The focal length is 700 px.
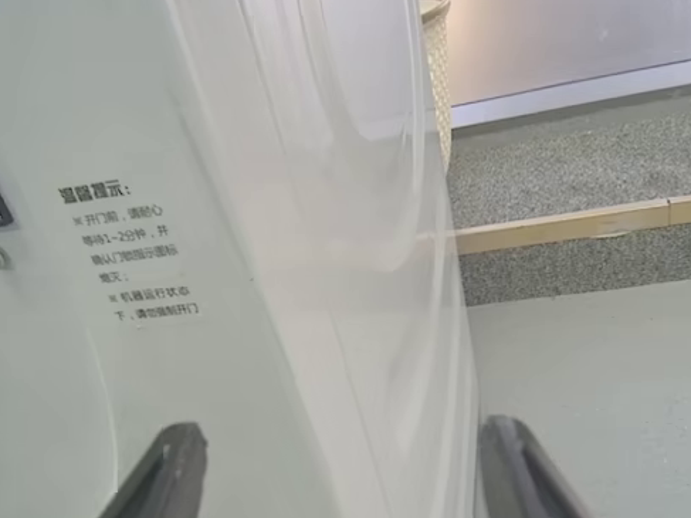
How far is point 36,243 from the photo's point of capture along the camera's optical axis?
0.24m

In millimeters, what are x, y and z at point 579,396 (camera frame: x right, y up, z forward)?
(261, -155, 776)

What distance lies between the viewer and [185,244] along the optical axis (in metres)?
0.21

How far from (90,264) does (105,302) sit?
0.046 feet

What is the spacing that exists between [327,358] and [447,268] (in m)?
0.35

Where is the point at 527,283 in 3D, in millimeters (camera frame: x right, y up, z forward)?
(242, -34, 948)

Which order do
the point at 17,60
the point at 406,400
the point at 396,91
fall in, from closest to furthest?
the point at 17,60 < the point at 406,400 < the point at 396,91

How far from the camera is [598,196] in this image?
3.020ft

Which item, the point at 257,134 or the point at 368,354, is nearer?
the point at 257,134

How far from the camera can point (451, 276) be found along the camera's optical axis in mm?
630

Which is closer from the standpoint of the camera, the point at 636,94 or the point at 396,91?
the point at 396,91

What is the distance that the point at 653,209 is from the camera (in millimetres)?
884

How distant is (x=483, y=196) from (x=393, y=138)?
0.60 m

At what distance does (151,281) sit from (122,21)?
0.07 m

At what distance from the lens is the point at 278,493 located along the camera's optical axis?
25.7 cm

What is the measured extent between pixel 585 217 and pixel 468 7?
0.43 meters

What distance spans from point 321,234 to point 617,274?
753mm

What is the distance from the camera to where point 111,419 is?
25.2 cm

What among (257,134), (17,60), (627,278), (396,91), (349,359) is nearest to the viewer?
(17,60)

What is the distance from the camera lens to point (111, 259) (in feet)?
0.70

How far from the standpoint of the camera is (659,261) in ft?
3.00

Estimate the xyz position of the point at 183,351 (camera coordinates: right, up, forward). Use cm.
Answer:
(-5.4, -3.1, 22.8)

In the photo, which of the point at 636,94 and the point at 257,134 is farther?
the point at 636,94
